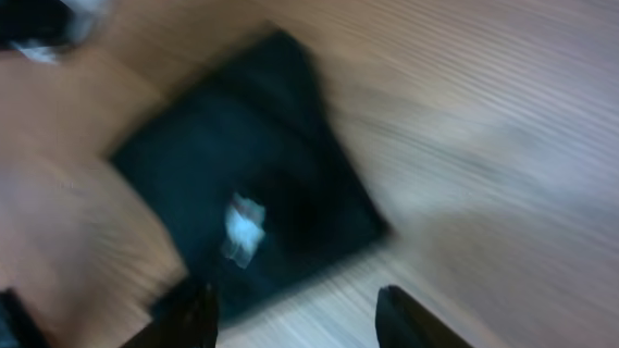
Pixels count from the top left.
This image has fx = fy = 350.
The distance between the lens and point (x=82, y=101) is 16 inches.
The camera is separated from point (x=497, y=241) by 9 inches.
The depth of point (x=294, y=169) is 11 inches.
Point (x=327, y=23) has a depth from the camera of 11 inches.
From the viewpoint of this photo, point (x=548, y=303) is 9 inches away.
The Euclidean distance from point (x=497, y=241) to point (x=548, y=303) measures 2 inches.
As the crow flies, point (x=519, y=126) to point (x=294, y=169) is 6 inches.
